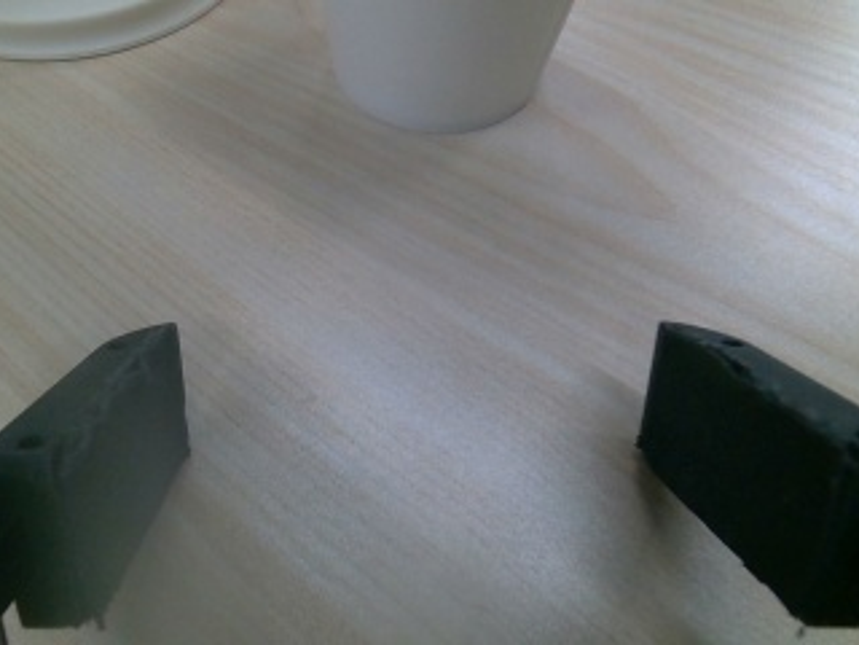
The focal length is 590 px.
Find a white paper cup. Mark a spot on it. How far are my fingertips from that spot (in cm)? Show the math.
Where the fingertips would meet: at (410, 356), depth ≈ 11.2 cm
White paper cup: at (438, 60), depth ≈ 12.3 cm
Ahead = object depth − fingertip depth = 12.3 − 11.2 = 1.1 cm
Right of the fingertips ≈ 0.7 cm
Down from the fingertips ≈ -6.2 cm
Distance = √(ahead² + right² + down²) = √(1.1² + 0.7² + (-6.2)²) = 6.3 cm
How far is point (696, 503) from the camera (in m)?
0.079
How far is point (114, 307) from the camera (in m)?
0.117
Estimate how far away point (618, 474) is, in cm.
10.1
